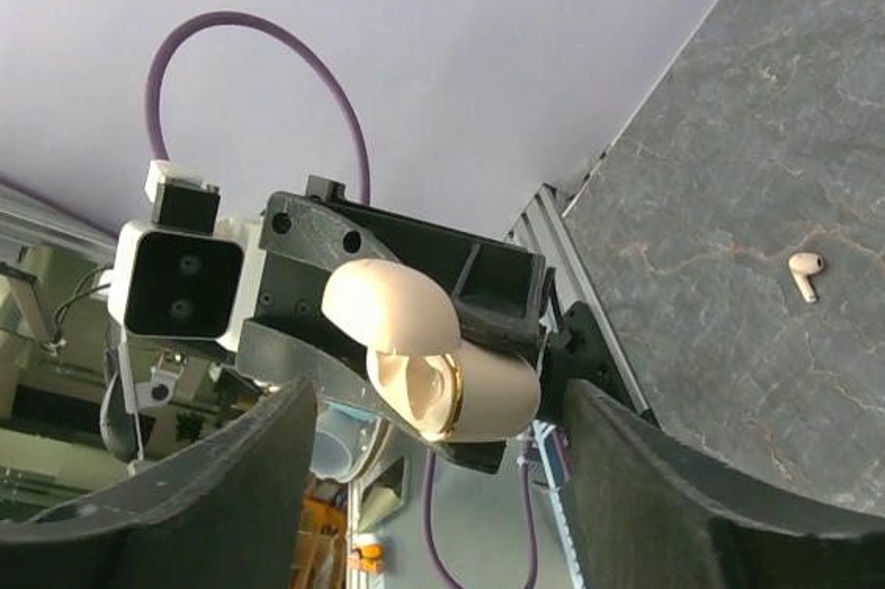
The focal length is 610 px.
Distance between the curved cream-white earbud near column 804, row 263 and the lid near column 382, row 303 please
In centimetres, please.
roughly 34.0 centimetres
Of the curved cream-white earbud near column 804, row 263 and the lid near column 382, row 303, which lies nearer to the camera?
the lid
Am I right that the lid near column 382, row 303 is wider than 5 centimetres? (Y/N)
N
